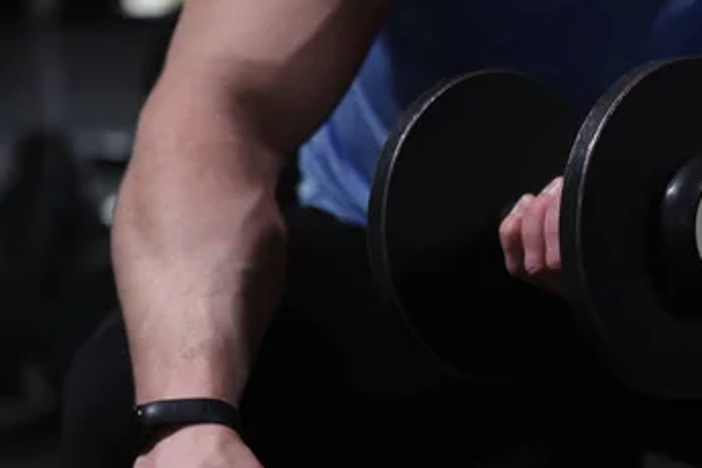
- range the dumbbell weight plate at (694, 245) to the dumbbell at (621, 228): 0.05 m
